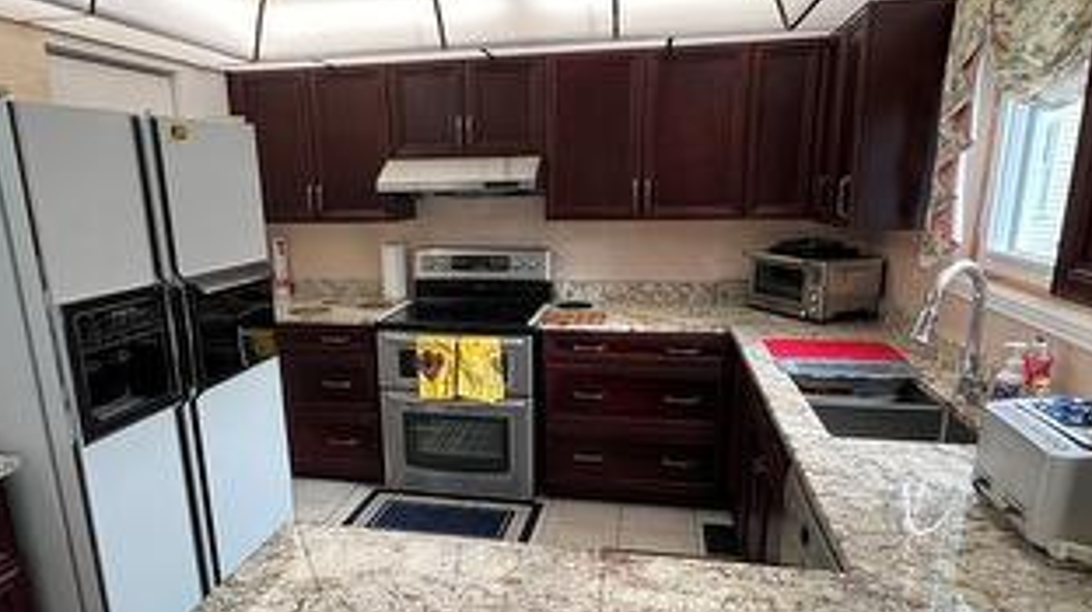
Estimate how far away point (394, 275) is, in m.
3.905
